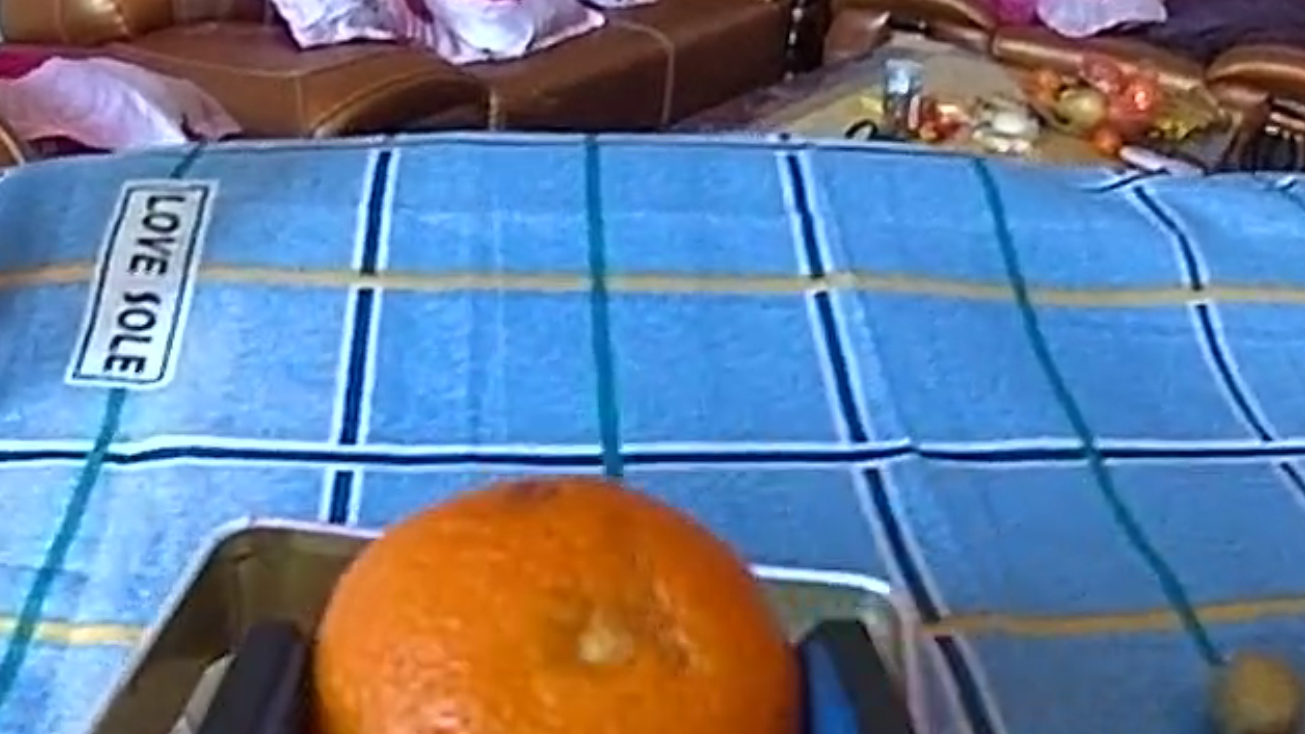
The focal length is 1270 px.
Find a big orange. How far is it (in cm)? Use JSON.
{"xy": [549, 670], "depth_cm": 10.2}
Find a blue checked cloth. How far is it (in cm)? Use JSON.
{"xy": [1127, 425], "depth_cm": 39.7}
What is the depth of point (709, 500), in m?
0.363
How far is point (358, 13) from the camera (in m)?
2.249
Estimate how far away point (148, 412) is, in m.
0.383
